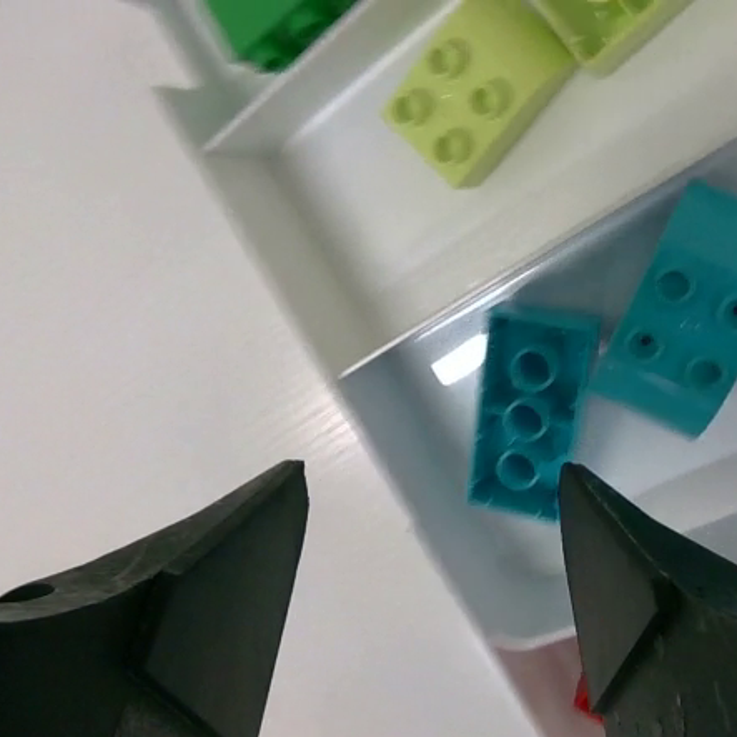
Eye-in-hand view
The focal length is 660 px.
Input: To get closer to the cyan lego @ (724, 270), which way should the gripper slide sideways in the camera's view, right or left?
Output: right
Input: Turning the photo 90 degrees so its left edge becomes the bottom, would the cyan lego @ (724, 270) be below or above the gripper?
Output: above
